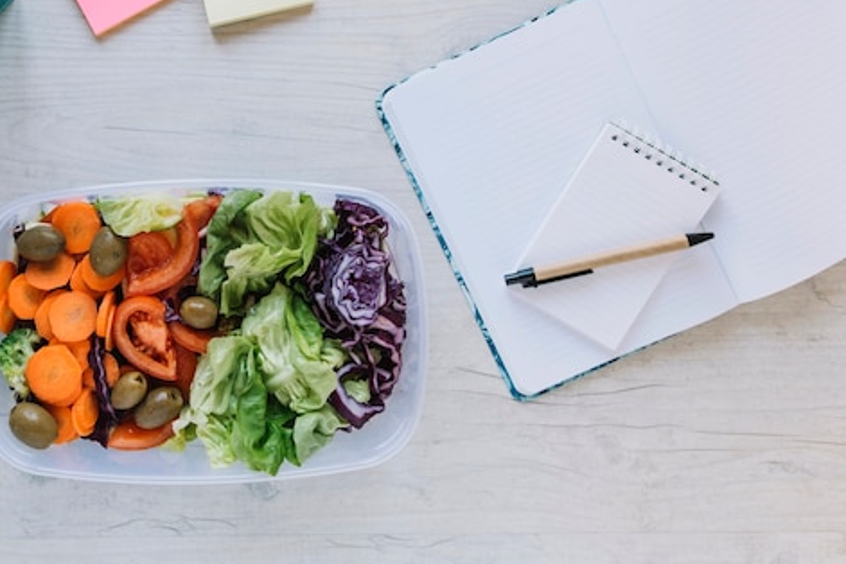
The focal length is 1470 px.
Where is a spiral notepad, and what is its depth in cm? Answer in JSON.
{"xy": [613, 221], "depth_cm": 93.8}
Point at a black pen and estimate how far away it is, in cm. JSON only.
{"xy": [602, 261], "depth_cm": 93.1}
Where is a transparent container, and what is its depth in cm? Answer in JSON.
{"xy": [193, 457], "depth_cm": 93.8}
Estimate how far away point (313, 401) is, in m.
0.888
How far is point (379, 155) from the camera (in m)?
0.959
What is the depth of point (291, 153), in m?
0.960
